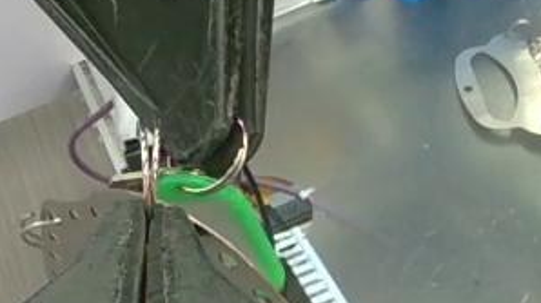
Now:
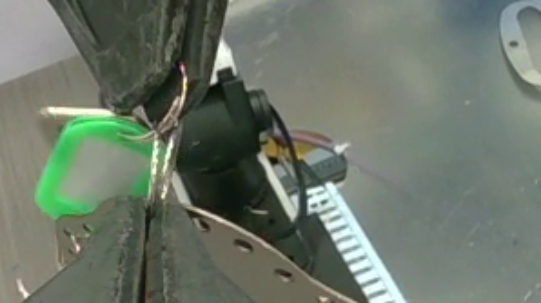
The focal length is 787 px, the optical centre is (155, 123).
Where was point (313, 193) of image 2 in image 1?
[280, 238]
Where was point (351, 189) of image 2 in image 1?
[316, 233]
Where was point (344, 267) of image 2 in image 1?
out of view
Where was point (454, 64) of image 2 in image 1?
[412, 109]
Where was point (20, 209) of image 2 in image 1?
out of view
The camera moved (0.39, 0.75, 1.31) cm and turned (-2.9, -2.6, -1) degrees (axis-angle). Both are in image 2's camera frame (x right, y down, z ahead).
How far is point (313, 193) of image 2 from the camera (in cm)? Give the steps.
In image 1: (280, 238)
Lens distortion: small
Without the rotation = (280, 238) rotated by (2.9, 2.6, 1) degrees = (314, 201)
Parallax in y = 201 - 193 = 8 px, too small to triangulate
Depth ~ 67.0 cm
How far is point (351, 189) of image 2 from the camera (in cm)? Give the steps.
In image 1: (316, 233)
Lens distortion: small
Without the rotation = (316, 233) rotated by (2.9, 2.6, 1) degrees = (351, 197)
Parallax in y = 197 - 189 = 8 px, too small to triangulate
Depth ~ 66.4 cm
